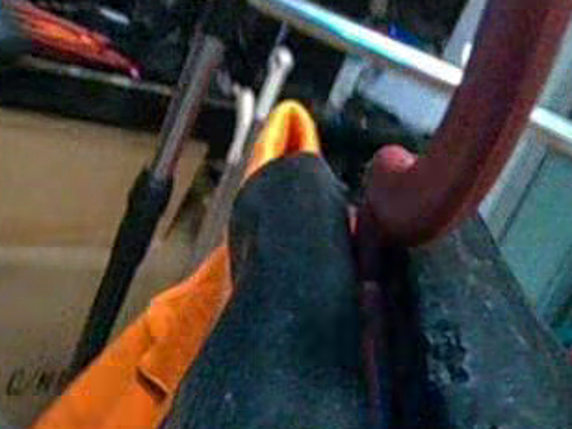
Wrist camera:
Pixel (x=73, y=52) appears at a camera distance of 0.979 meters.
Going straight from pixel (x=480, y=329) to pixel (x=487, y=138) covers 0.016 meters.
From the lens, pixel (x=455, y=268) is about 0.067 meters away.
